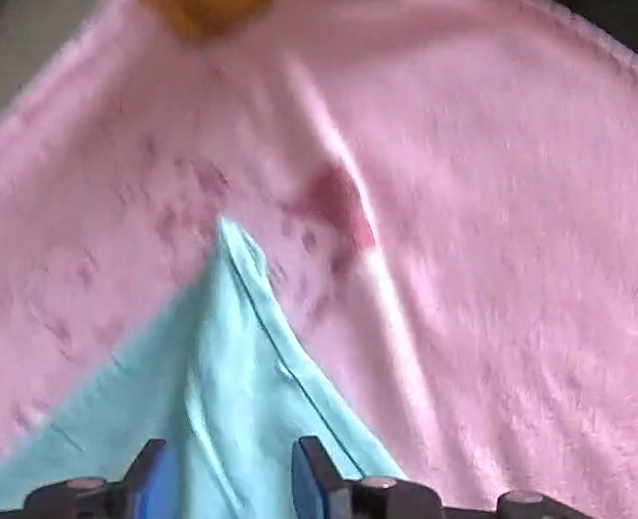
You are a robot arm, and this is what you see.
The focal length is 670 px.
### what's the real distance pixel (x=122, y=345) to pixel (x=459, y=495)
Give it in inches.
About 6.8 in.

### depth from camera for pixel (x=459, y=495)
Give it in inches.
About 7.6 in.

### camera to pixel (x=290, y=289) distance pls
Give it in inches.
About 10.4 in.

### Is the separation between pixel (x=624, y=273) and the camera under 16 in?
Yes.

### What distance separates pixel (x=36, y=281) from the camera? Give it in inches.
About 14.5 in.

